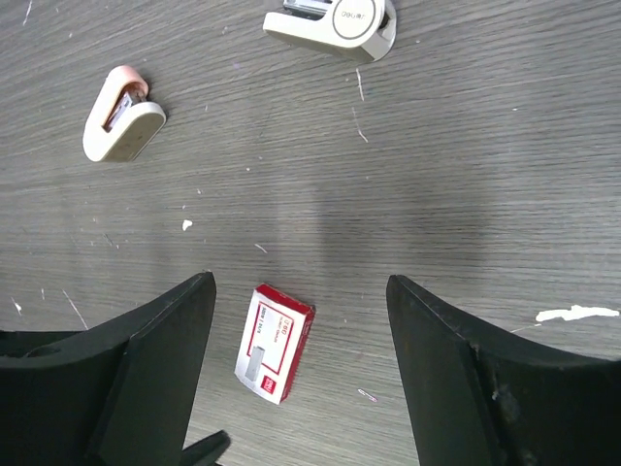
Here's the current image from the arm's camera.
the spot at pixel (x=545, y=219) depth ... 17.0 centimeters.
the spot at pixel (x=16, y=176) depth ... 37.1 centimeters.
the spot at pixel (x=254, y=284) depth ... 25.3 centimeters.
the spot at pixel (x=344, y=190) depth ... 21.3 centimeters.
the spot at pixel (x=316, y=382) depth ... 24.2 centimeters.
the spot at pixel (x=587, y=219) depth ... 16.3 centimeters.
the spot at pixel (x=545, y=219) ↔ the spot at pixel (x=508, y=410) distance ... 13.5 centimeters.
the spot at pixel (x=508, y=410) z-depth ... 6.3 centimeters.
